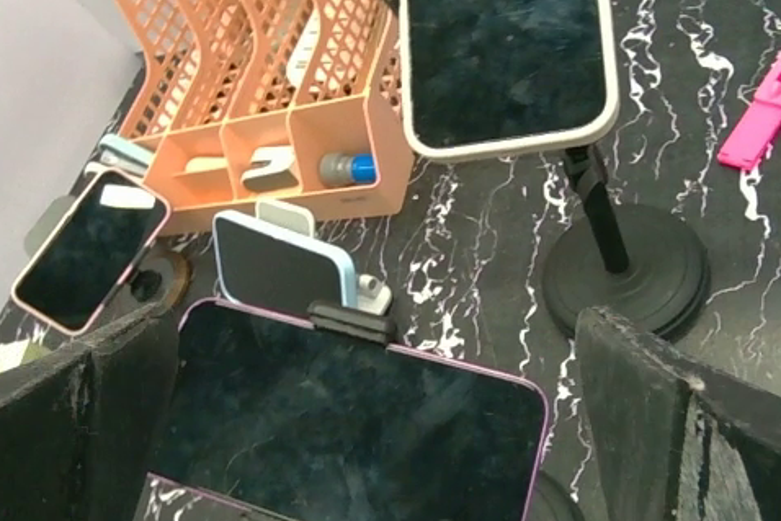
1. What's the approach distance from the fingertips to the pink-rimmed phone at pixel (347,441)?
(a) 0.10 m
(b) 0.05 m
(c) 0.02 m
c
2. Is the pink-rimmed phone at pixel (347,441) further left than the gripper is?
(a) Yes
(b) No
a
